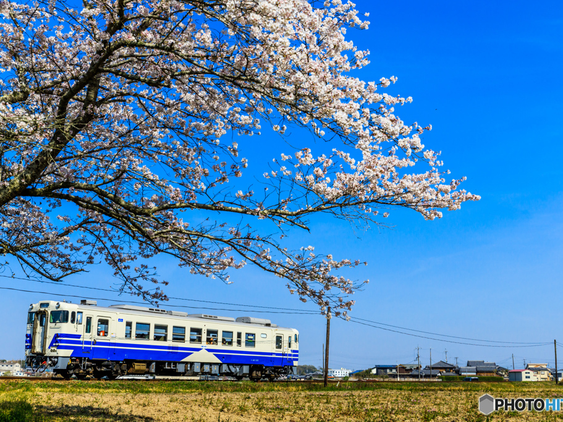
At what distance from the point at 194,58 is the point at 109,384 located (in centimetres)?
1306

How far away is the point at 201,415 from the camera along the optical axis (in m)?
9.92

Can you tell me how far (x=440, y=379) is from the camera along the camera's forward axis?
184 ft

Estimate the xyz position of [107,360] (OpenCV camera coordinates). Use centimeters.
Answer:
(-721, 619, 2025)

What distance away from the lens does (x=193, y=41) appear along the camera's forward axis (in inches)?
294

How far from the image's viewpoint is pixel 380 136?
6.31 meters

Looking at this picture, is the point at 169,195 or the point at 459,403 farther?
the point at 459,403

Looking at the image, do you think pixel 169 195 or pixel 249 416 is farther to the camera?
pixel 249 416

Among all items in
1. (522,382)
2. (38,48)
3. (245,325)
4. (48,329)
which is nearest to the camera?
(38,48)

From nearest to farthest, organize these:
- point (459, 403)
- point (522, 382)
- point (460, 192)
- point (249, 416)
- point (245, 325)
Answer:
point (460, 192) → point (249, 416) → point (459, 403) → point (245, 325) → point (522, 382)

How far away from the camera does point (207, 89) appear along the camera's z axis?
7.83 metres

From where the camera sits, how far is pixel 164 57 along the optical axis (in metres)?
7.60

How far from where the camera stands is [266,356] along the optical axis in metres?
26.3

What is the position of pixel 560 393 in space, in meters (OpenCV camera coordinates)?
(11.69, 7.63, 20.90)

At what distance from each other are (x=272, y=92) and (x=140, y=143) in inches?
103

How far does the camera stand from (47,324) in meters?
19.6

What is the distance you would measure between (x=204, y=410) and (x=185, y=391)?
5222mm

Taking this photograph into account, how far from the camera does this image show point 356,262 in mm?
8029

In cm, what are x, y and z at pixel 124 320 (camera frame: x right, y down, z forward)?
(-666, 466, 2076)

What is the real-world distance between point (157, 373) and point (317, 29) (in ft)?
64.2

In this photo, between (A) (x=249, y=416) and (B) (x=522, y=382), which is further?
(B) (x=522, y=382)

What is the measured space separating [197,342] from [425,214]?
734 inches

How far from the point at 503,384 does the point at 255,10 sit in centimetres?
3373
